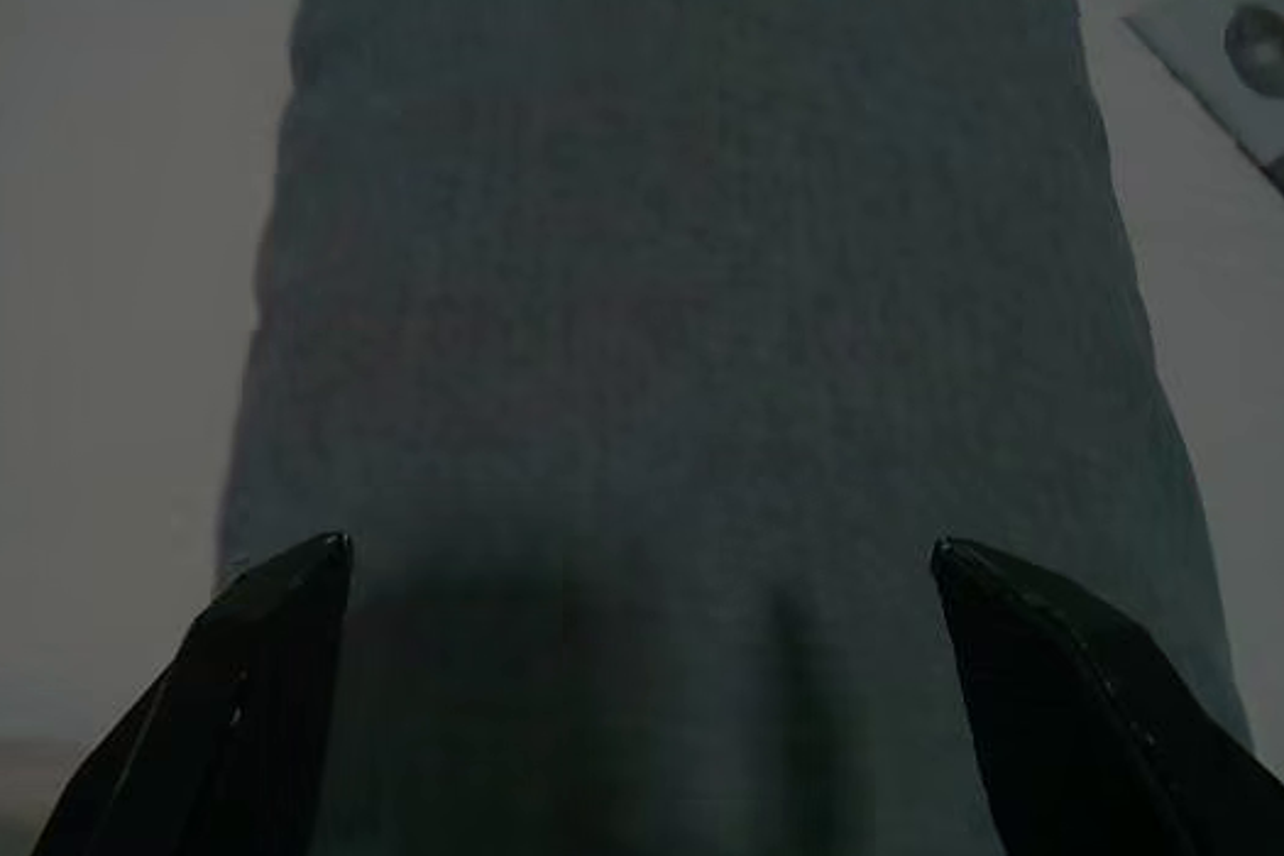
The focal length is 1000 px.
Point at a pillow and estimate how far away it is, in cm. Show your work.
Pixel: (686, 326)
Edges: (233, 447), (1184, 447)
Size in the image = 1184 - 233 = 951 px
Physical size ≈ 21.3 cm
Depth = focal length * physical size / size in the image = 1000 * 21.3 / 951 = 22.4 cm
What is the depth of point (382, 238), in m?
0.211
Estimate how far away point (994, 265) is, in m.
0.224
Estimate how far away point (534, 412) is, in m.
0.194
